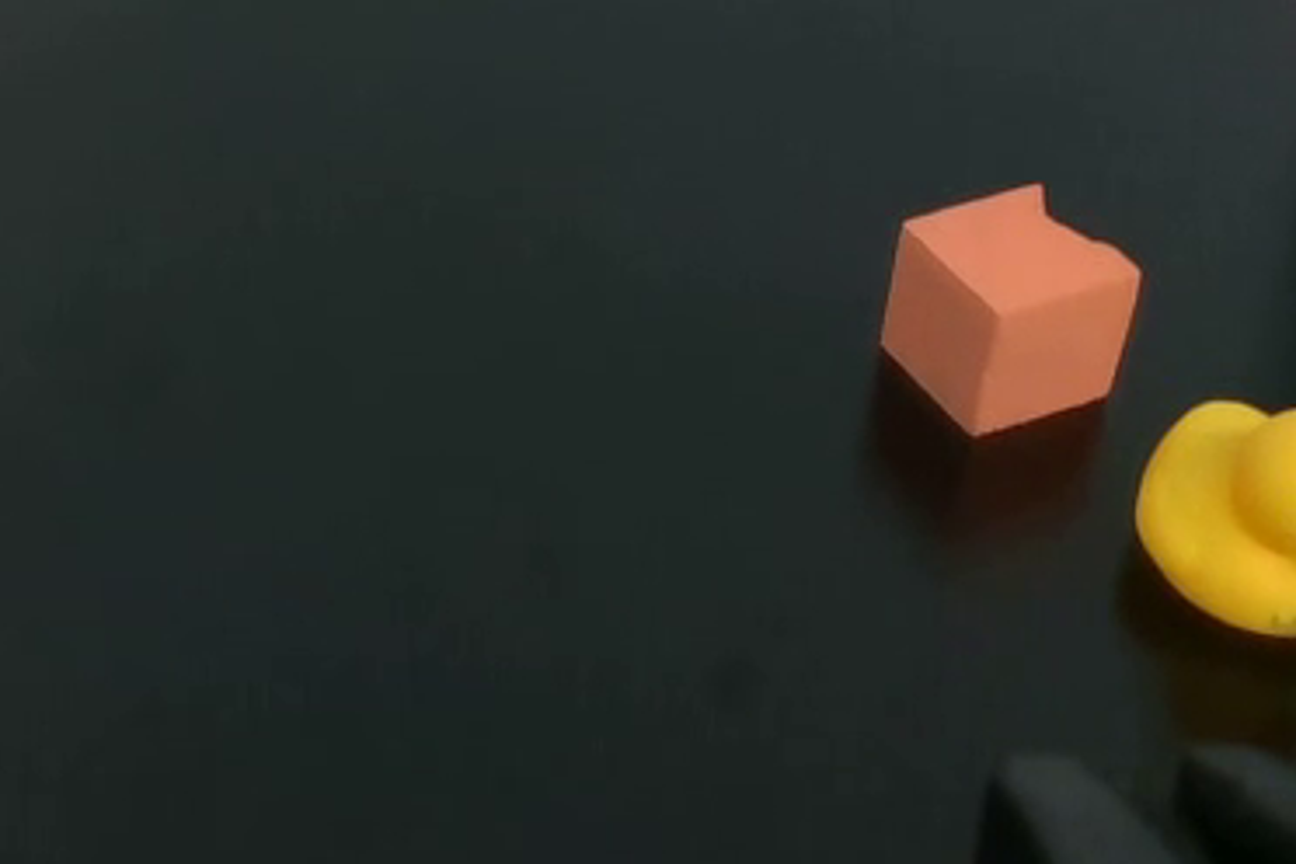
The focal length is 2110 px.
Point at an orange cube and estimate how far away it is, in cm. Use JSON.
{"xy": [1005, 311], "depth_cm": 47.1}
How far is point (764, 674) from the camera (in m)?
0.43
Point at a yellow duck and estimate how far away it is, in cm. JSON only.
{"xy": [1259, 513], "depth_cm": 43.4}
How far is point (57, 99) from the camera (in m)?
0.61
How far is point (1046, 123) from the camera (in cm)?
59.1
